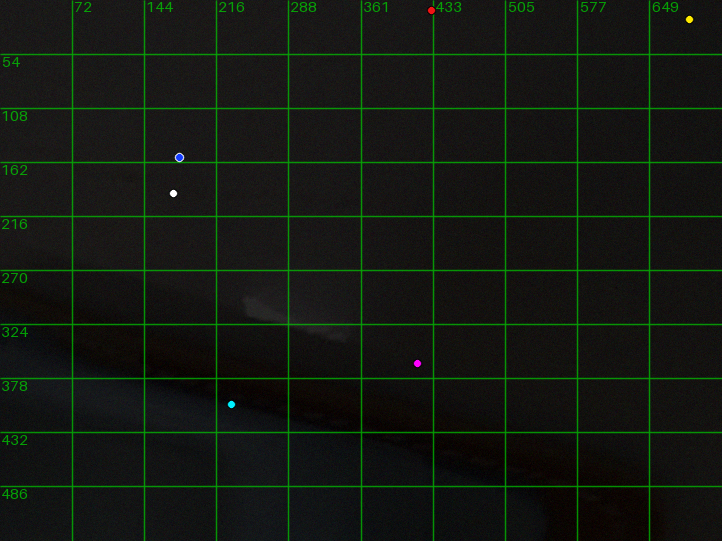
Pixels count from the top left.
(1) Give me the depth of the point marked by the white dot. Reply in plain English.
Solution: Approximately 9.9cm.
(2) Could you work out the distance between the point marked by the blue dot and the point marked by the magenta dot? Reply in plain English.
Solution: Estimated: 3.4cm.
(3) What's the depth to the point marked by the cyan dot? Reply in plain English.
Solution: Somewhere near 9.8cm.
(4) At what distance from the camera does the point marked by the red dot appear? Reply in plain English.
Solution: About 8.3cm from the camera.
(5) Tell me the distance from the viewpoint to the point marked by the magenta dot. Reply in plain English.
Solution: I'd estimate 9.5cm.
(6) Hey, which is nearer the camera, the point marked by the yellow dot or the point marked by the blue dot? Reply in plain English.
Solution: Closer: the point marked by the yellow dot
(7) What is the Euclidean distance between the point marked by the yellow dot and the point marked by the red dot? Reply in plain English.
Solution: I'd say 2.1cm.
